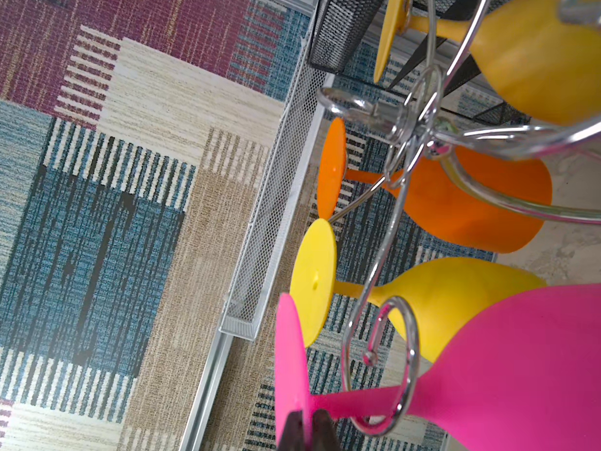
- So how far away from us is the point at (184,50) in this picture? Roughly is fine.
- 532 millimeters
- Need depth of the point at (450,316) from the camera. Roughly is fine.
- 197 millimeters
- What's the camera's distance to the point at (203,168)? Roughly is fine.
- 533 millimeters
